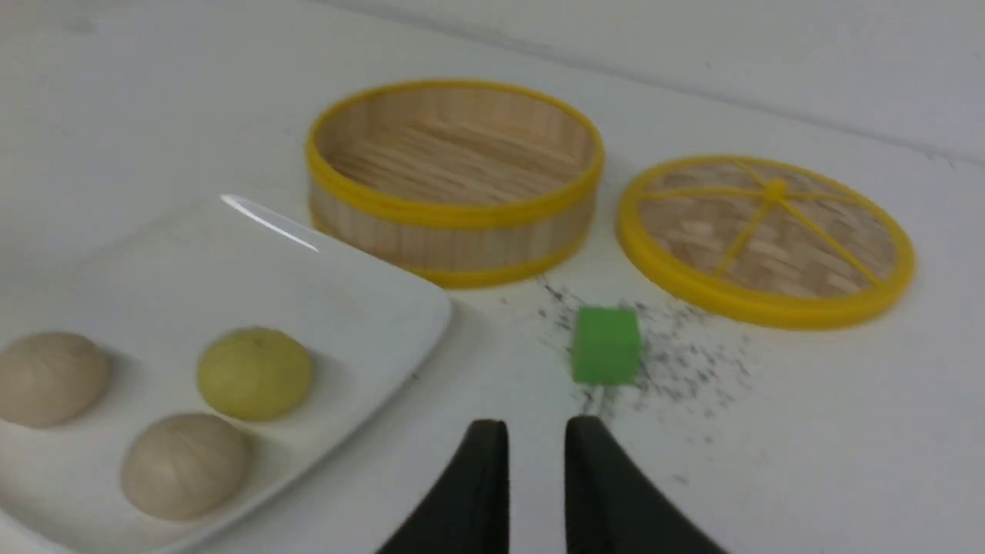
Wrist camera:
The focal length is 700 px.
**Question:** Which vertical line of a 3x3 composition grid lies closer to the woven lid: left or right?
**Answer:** right

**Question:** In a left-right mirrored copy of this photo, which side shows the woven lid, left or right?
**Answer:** left

